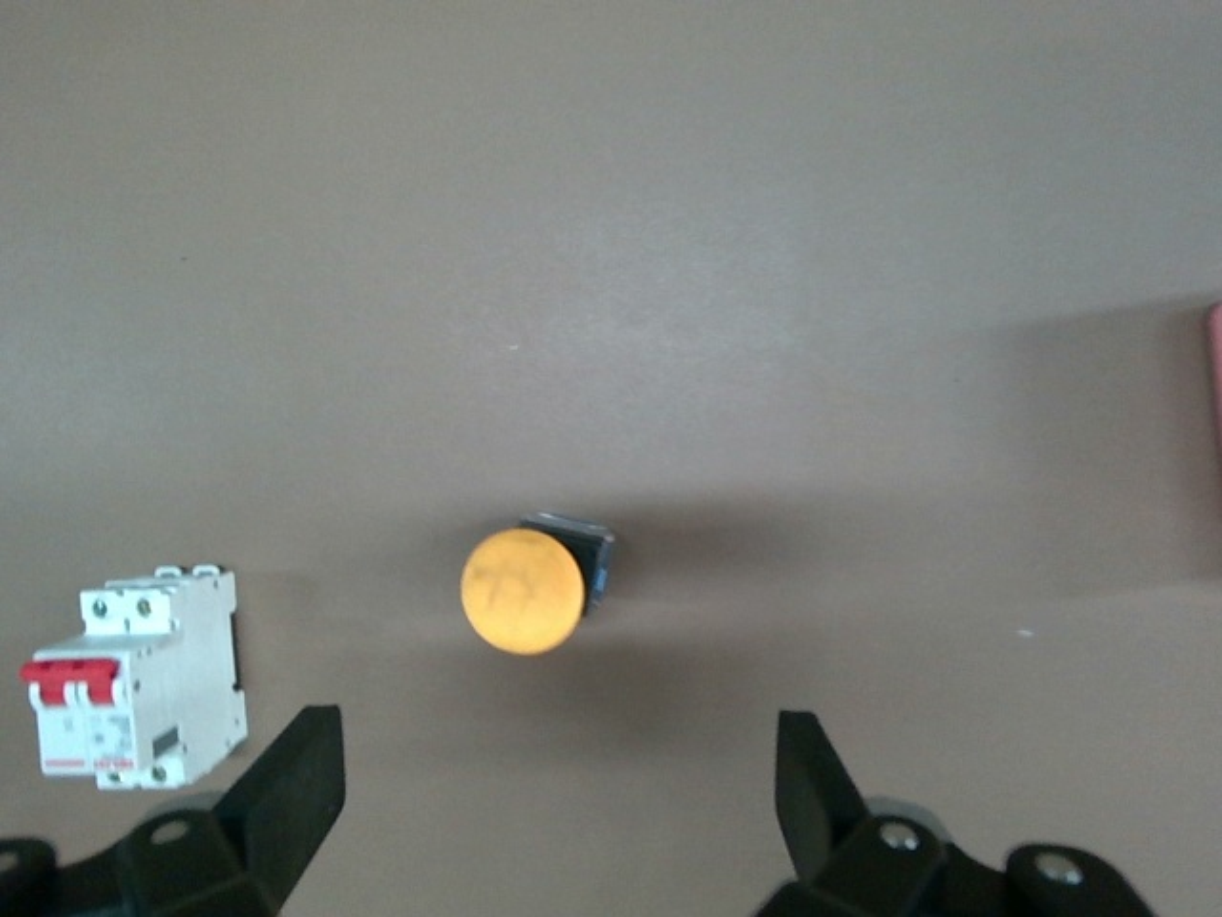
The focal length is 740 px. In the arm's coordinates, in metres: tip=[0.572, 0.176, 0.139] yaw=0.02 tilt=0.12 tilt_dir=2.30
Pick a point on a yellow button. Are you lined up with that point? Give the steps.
Yellow button: at (524, 591)
Where the gripper would land: (613, 595)
Gap right in the picture ≈ -0.022 m
Gap up in the picture ≈ 0.018 m
Picture right, in the arm's axes = (cos(yaw), sin(yaw)) = (cos(0.02), sin(0.02)) = (1.000, 0.020)
Picture up, in the arm's axes = (-sin(yaw), cos(yaw)) = (-0.020, 1.000)
Move = gap right × picture right + gap up × picture up = -0.022 × (1.000, 0.020) + 0.018 × (-0.020, 1.000) = (-0.022, 0.018) m
New position = tip + move = (0.572, 0.176) + (-0.022, 0.018) = (0.550, 0.194) m
Length of the move = √((-0.022)² + 0.018²) = 0.028 m
Lined up (within 0.02 m)? 0.028 ≥ 0.02, so no
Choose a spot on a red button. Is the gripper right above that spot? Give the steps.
Red button: at (48, 673)
Where the gripper would land: (613, 595)
Gap right in the picture ≈ -0.190 m
Gap up in the picture ≈ -0.012 m
Picture right, in the arm's axes = (cos(yaw), sin(yaw)) = (cos(0.02), sin(0.02)) = (1.000, 0.020)
Picture up, in the arm's axes = (-sin(yaw), cos(yaw)) = (-0.020, 1.000)
Move = gap right × picture right + gap up × picture up = -0.190 × (1.000, 0.020) + (-0.012) × (-0.020, 1.000) = (-0.190, -0.016) m
New position = tip + move = (0.572, 0.176) + (-0.190, -0.016) = (0.382, 0.160) m
Length of the move = √((-0.190)² + (-0.016)²) = 0.191 m
Lined up (within 0.02 m)? 0.191 ≥ 0.02, so no
